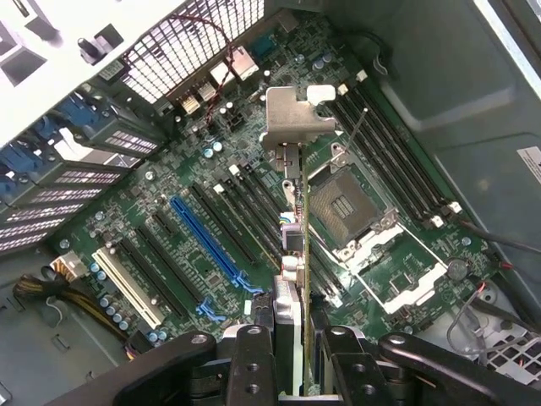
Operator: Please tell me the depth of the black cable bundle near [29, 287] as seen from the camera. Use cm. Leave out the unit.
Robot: 23.5
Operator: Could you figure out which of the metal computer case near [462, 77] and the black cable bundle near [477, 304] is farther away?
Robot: black cable bundle
